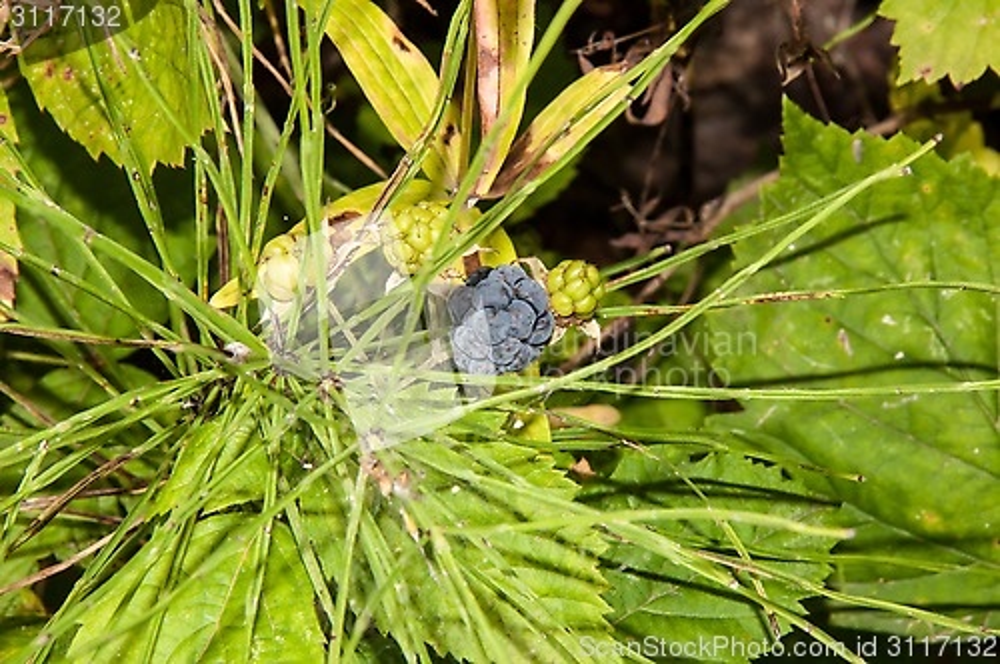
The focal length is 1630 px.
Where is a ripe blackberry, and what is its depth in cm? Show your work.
Position in the image: (499, 321)
Edges: (473, 373), (523, 271)
Size in the image = √((523 - 473)² + (373 - 271)²) = 114 px
Physical size ≈ 1.6 cm
Distance from the camera = focal length · physical size / size in the image = 1630 · 1.6 / 114 = 22.9 cm
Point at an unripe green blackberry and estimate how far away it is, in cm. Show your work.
Position in the image: (413, 235)
Edges: (393, 265), (437, 201)
Size in the image = √((437 - 393)² + (265 - 201)²) = 78 px
Physical size ≈ 1.1 cm
Distance from the camera = focal length · physical size / size in the image = 1630 · 1.1 / 78 = 23.0 cm
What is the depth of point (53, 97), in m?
0.27
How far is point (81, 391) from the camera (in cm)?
30.4
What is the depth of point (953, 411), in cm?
31.4
